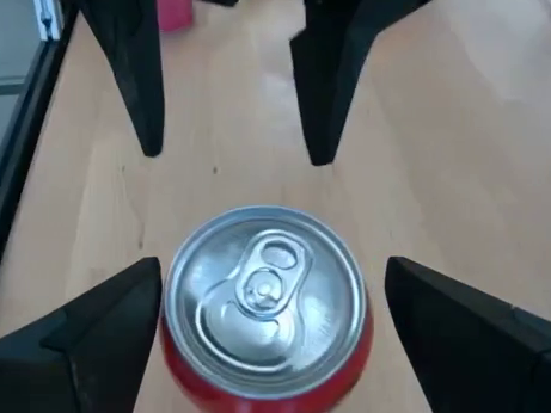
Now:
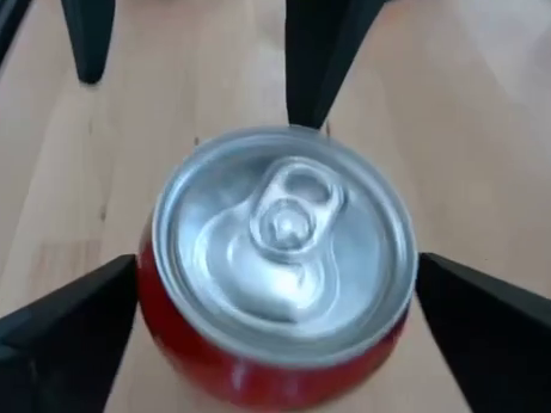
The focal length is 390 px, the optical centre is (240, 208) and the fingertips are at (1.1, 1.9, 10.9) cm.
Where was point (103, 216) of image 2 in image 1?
[140, 245]
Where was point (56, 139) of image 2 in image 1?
[96, 180]
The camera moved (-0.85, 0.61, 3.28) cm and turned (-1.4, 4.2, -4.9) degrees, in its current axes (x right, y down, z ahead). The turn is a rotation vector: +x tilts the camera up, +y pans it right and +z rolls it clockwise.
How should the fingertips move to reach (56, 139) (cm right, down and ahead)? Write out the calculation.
Match in image 1: (96, 180)
Lens distortion: small
Corrected for the turn = (96, 180) rotated by (1.4, -4.2, 4.9) degrees = (66, 156)
Shift in y = 156 - 139 = 17 px
Pixels from centre = 156 - 208 = -52 px
Depth = (focal length · move down - pixels from centre · move ahead) / shift = (390 · 0.61 - (-52) · 3.28) / 17 = (237.9 - (-170.56)) / 17 = 408.46 / 17 = 24.0 cm
Right of the camera = (x - centre x) · depth / focal length = (56 - 240) · 24.0 / 390 = -11.3 cm
Down from the camera = (y - centre y) · depth / focal length = (139 - 208) · 24.0 / 390 = -4.2 cm
Offset = (right, down, depth) - fingertips = (-11.3, -4.2, 24.0) - (1.1, 1.9, 10.9) = (-12.4, -6.1, 13.1) cm
Would the fingertips close on that exact spot? no
